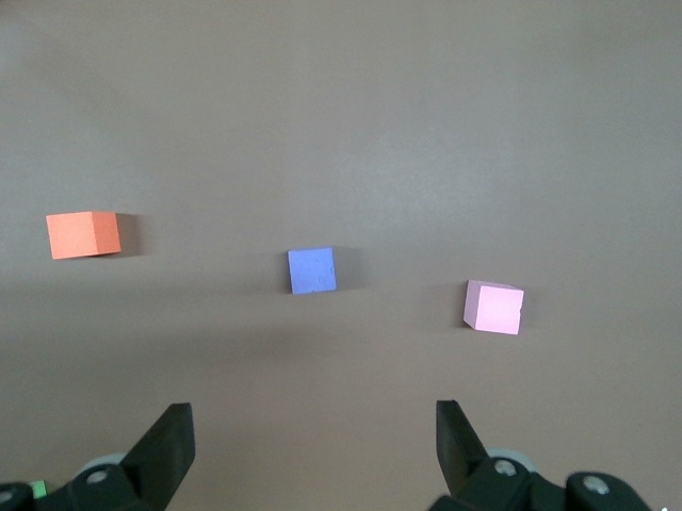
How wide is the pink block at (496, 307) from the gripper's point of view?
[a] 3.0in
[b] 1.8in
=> a
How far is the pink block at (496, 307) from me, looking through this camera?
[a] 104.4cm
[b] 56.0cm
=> b
